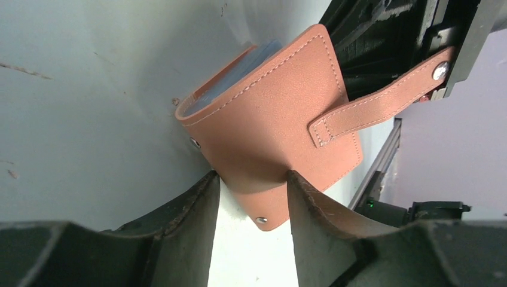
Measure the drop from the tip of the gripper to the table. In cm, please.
1.9 cm
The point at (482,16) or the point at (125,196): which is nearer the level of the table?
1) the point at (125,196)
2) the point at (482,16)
1) the point at (125,196)
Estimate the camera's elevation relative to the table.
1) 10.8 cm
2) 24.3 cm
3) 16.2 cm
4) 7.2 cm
1) 10.8 cm
